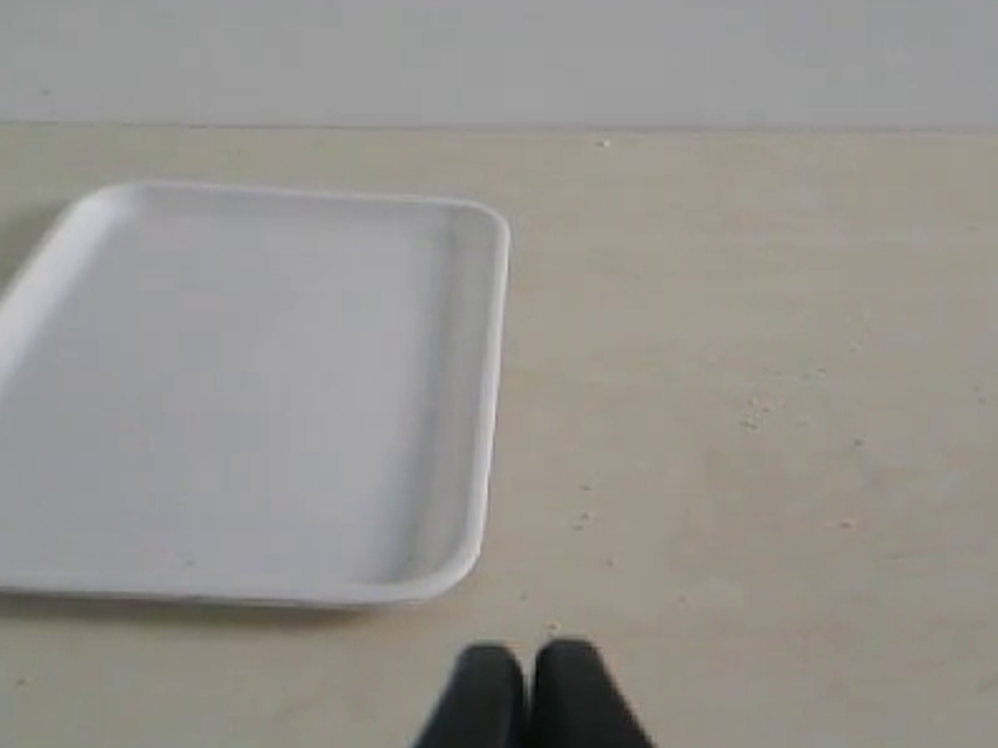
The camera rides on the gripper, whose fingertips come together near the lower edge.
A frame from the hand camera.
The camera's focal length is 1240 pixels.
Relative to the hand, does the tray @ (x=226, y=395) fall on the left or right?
left

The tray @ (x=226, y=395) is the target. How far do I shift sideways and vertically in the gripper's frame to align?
110 millimetres left and 87 millimetres down.

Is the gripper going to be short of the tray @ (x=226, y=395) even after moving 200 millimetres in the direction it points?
Yes.

